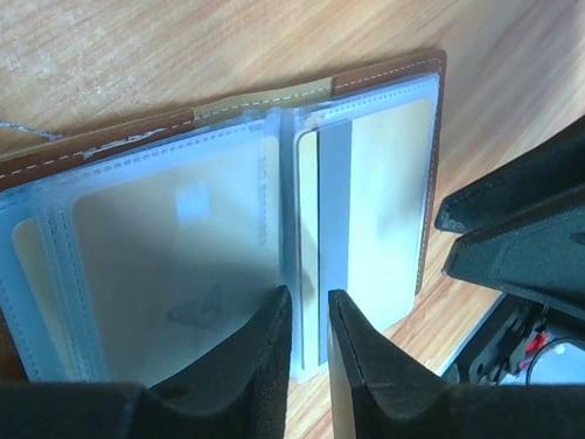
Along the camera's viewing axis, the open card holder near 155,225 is 11.7 cm out.
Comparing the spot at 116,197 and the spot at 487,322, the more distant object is the spot at 487,322.
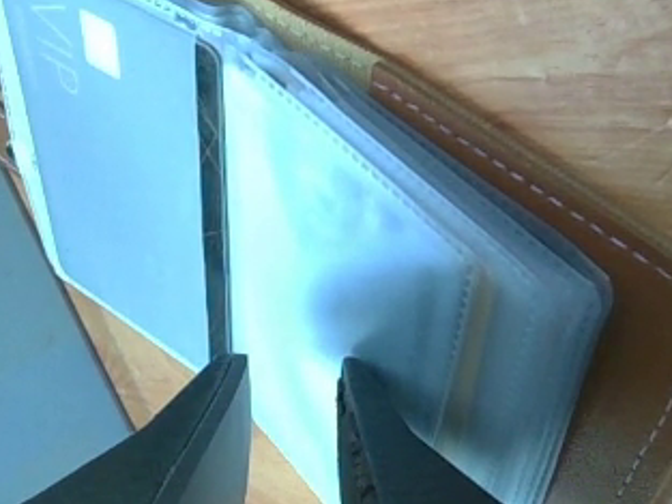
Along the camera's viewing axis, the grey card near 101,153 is 17.8 cm out.
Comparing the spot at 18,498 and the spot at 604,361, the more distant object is the spot at 18,498.
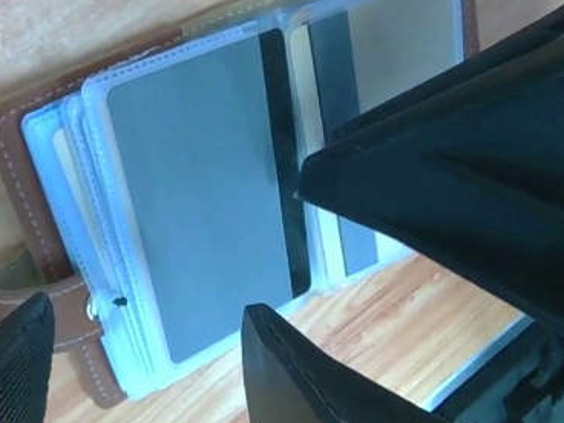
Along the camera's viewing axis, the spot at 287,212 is 20.1 cm out.
